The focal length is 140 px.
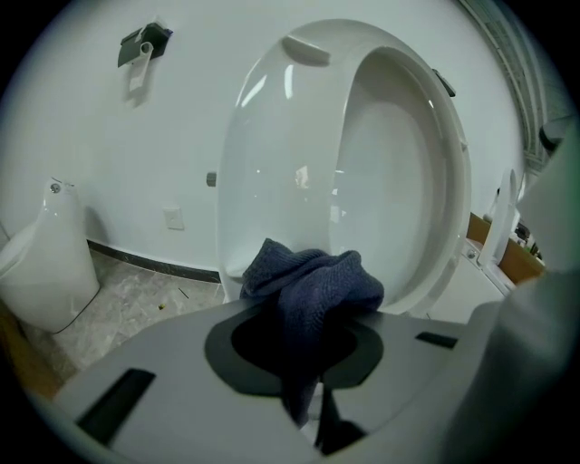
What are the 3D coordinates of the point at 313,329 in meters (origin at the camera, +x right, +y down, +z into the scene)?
(0.014, 0.060, 0.070)

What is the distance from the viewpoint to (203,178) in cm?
40.0

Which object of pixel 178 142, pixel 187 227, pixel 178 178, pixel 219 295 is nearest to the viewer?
pixel 178 142

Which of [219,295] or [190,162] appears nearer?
[190,162]

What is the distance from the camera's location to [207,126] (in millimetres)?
325

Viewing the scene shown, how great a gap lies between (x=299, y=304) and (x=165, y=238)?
0.708m

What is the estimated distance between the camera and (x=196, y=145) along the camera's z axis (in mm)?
348

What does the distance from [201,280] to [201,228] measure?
0.986 ft

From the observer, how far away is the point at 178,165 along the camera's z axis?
0.369 m

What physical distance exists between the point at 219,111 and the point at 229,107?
0.109ft

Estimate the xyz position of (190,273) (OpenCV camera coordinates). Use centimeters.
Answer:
(-49.1, 22.1, 57.6)

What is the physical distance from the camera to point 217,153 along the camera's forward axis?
370mm

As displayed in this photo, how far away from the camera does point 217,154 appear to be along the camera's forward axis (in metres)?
0.371

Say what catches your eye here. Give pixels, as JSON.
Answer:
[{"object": "cloth", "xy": [313, 285]}, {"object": "raised seat", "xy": [272, 163]}]

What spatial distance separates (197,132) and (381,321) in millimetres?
561

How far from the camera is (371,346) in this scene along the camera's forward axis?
0.043 meters

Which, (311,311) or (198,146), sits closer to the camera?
(311,311)

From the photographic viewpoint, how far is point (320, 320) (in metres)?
0.071
